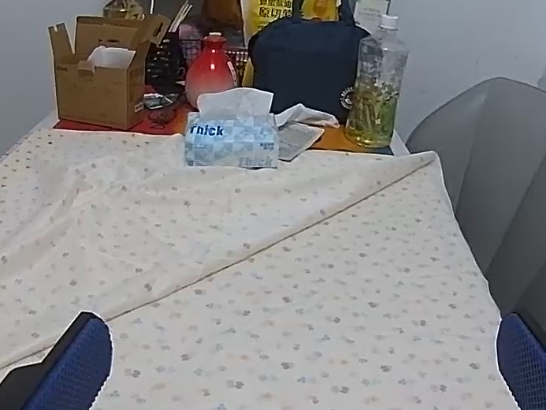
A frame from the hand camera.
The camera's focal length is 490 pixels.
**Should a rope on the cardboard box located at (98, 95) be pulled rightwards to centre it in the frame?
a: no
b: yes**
b

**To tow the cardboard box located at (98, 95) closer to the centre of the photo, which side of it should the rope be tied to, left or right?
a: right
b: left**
a

